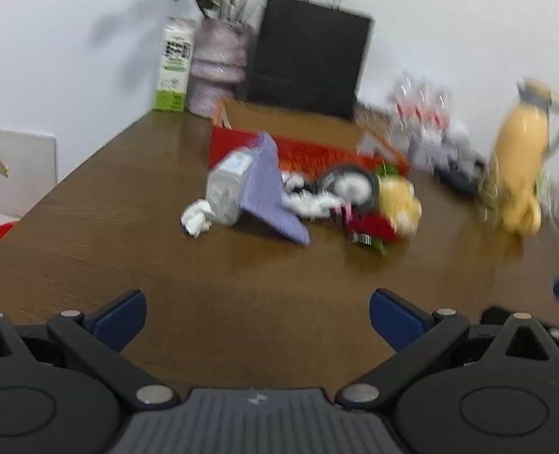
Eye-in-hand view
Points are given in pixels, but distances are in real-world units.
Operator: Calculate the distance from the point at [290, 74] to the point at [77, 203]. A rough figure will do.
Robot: 22 in.
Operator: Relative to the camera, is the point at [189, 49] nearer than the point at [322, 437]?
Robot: No.
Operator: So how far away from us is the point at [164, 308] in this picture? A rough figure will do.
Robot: 11 in.
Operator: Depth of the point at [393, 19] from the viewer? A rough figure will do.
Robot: 30 in.
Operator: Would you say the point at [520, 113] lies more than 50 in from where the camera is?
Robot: No.
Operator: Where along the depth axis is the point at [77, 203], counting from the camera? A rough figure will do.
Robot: 14 in.
